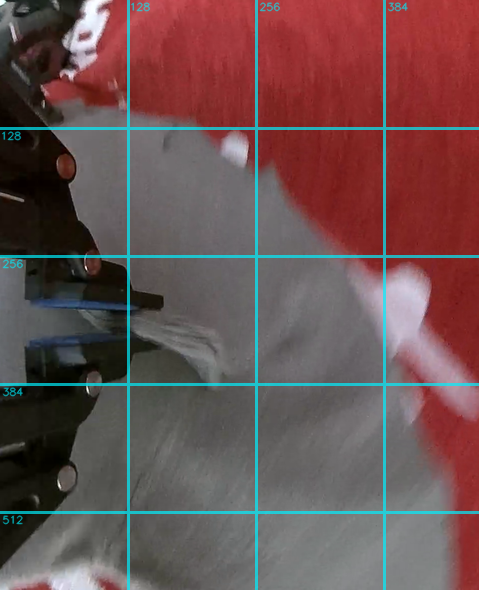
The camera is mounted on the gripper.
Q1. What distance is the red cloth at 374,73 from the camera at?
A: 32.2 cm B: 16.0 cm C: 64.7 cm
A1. B

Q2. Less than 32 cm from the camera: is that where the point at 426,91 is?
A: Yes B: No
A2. A

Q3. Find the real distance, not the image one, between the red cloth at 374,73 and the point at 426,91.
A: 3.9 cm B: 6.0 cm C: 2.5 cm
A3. A

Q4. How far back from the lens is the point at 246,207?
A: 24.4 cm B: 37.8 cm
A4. A

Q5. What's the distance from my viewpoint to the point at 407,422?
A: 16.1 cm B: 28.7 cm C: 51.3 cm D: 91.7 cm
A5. A

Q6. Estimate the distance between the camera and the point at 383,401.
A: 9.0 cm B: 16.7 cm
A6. B

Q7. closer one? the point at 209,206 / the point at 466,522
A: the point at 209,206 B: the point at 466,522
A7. B

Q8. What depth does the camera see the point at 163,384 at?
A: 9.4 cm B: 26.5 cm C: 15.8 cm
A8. C

